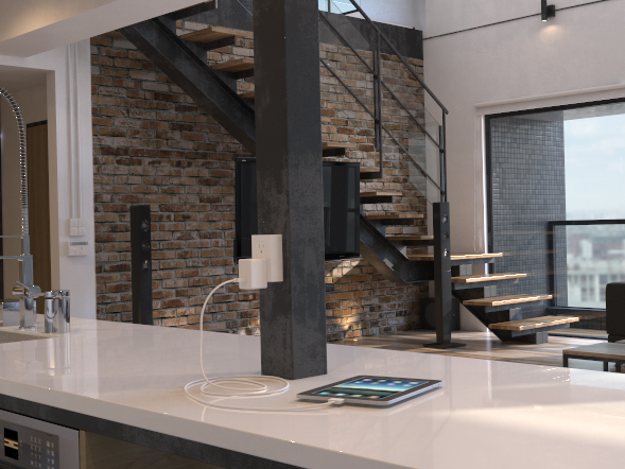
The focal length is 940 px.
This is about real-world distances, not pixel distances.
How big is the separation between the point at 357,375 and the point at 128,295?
527 cm

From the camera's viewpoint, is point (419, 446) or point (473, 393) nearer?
point (419, 446)

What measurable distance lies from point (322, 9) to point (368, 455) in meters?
6.12

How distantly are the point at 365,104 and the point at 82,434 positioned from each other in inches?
227

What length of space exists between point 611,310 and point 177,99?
3.60 meters

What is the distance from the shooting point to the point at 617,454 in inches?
47.9

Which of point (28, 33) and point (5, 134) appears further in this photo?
point (5, 134)

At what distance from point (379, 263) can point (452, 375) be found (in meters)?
6.25

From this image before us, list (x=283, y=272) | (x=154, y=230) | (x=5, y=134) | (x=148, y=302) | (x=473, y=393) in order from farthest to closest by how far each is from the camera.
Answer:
(x=5, y=134), (x=154, y=230), (x=148, y=302), (x=283, y=272), (x=473, y=393)

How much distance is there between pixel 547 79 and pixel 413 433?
24.0ft

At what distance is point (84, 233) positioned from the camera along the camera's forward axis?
674cm

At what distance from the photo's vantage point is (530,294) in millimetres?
8406

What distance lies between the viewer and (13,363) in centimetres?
228

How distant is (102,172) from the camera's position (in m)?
6.87

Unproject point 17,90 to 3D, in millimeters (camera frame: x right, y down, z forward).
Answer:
(-2457, -1200, 7940)

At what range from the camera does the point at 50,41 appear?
5954 millimetres

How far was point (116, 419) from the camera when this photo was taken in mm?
1713

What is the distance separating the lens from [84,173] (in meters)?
6.78

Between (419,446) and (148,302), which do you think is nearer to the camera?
(419,446)

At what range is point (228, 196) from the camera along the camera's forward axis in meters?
7.64

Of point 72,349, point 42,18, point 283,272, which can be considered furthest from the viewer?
point 42,18

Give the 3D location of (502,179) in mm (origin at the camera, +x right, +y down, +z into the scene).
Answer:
(1771, -509, 8705)

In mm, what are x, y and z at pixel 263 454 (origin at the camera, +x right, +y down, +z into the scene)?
(-72, 327, 1407)
